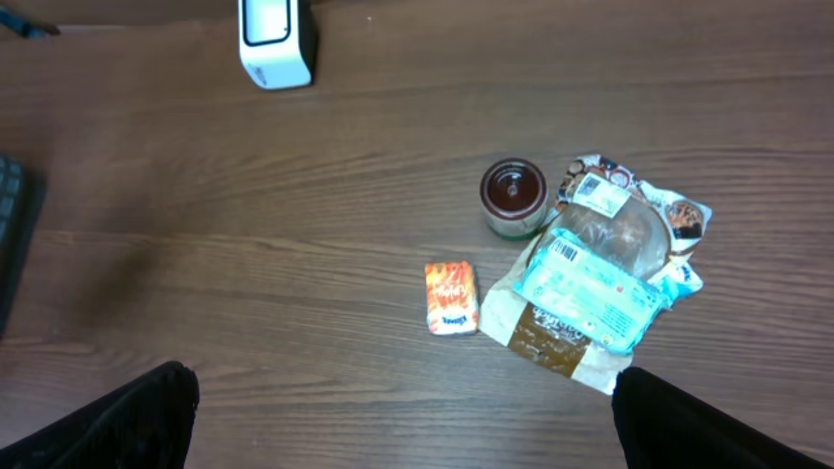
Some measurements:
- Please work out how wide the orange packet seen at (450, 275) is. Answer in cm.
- Something like 5.3 centimeters.
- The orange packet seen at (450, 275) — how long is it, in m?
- I make the orange packet seen at (450, 275) about 0.076 meters.
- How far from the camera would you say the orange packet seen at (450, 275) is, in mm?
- It's 456 millimeters away.
